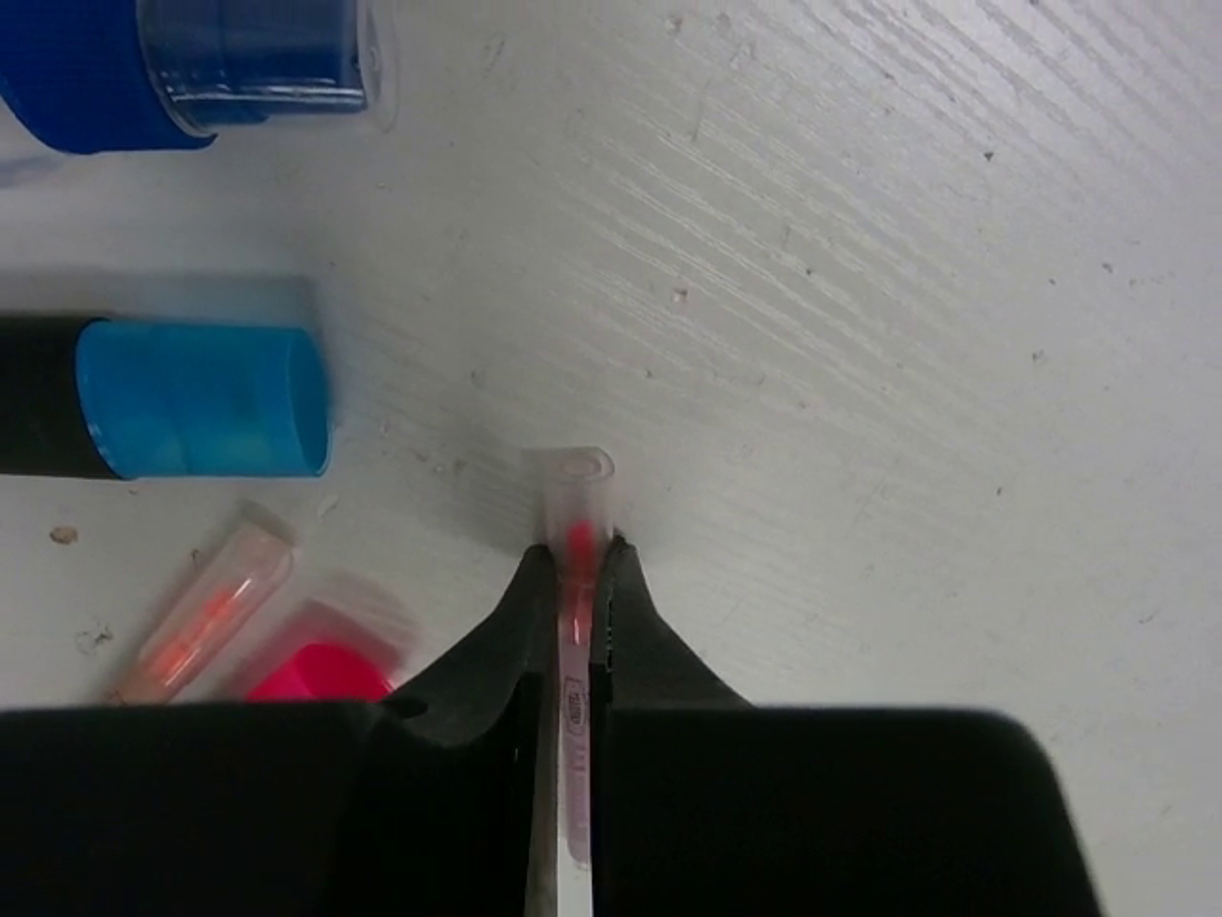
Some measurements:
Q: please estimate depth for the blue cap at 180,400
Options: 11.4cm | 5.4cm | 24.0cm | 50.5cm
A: 11.4cm
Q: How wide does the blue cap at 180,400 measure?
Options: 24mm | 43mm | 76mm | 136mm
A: 24mm
